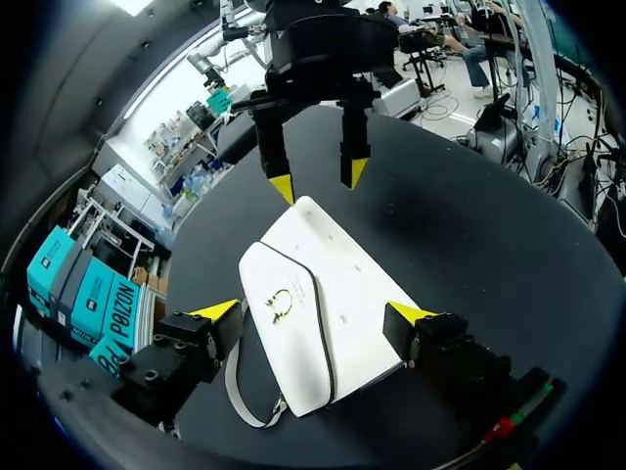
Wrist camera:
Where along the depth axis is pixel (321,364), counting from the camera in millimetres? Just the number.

129

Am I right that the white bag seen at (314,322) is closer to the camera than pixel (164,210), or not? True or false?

True.

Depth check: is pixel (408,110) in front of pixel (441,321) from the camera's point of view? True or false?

False.

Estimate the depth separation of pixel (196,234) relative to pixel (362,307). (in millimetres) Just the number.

392

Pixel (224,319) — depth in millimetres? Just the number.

84

